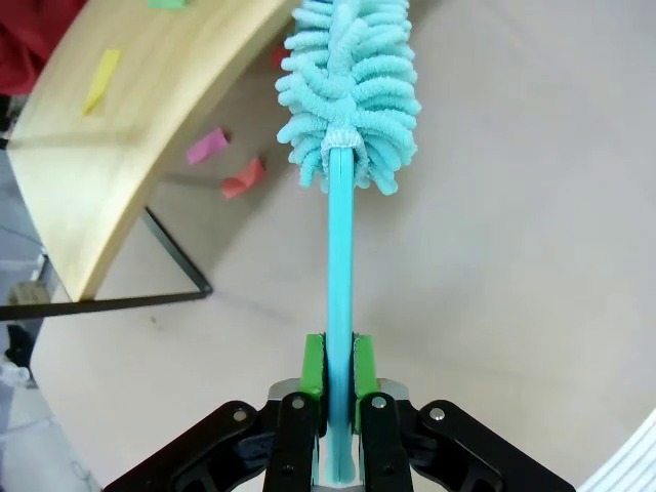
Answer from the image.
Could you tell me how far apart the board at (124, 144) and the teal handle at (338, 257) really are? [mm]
147 mm or so.
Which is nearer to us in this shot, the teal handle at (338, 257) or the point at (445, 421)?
The point at (445, 421), I think.
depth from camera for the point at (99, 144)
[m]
Close to 0.191 m.
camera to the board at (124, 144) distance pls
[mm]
I'd say 185 mm.
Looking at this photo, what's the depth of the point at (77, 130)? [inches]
Approximately 7.8 in.
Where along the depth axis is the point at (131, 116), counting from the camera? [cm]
18.4 cm, roughly.
